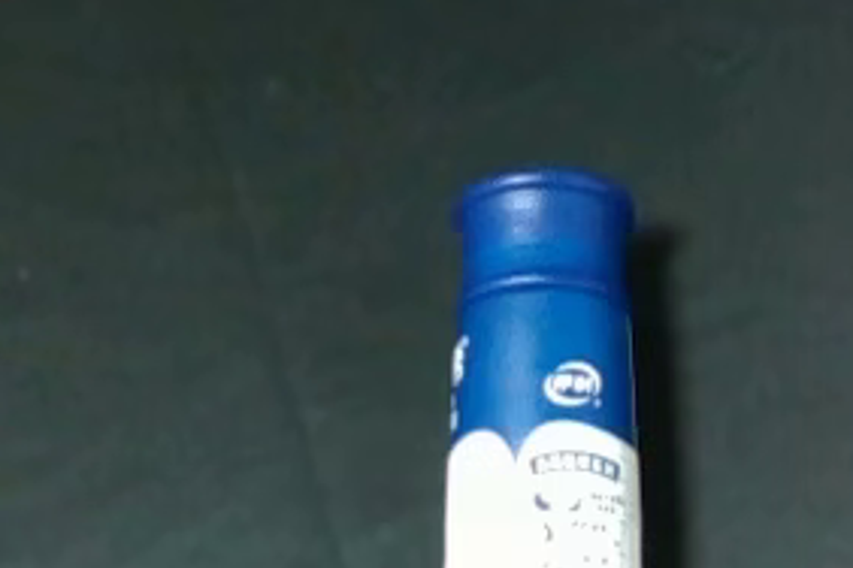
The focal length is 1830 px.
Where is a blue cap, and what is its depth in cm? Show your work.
Position in the image: (539, 228)
Edges: (460, 233), (627, 236)
Span in the image = √((627 − 460)² + (236 − 233)²) = 167 px
True span ≈ 4.4 cm
Distance from the camera = focal length × true span / span in the image = 1830 × 4.4 / 167 = 48.2 cm
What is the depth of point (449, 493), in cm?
46.6
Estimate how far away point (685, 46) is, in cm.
54.1
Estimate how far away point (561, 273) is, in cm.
47.0
